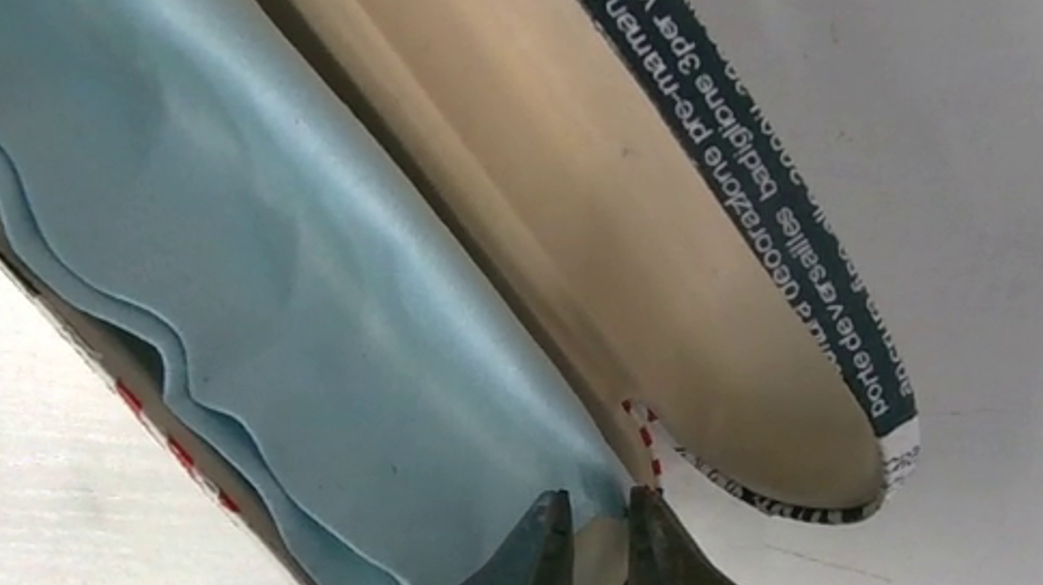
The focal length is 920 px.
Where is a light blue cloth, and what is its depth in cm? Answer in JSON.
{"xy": [18, 16], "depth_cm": 12.3}
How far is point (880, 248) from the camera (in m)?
0.15
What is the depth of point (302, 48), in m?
0.14
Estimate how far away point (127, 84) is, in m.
0.13
